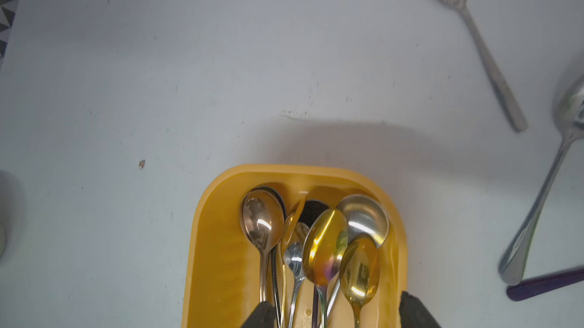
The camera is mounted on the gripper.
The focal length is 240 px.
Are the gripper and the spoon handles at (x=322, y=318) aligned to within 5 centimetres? no
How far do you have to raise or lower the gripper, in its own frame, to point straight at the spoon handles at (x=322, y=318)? down: 12.1 centimetres
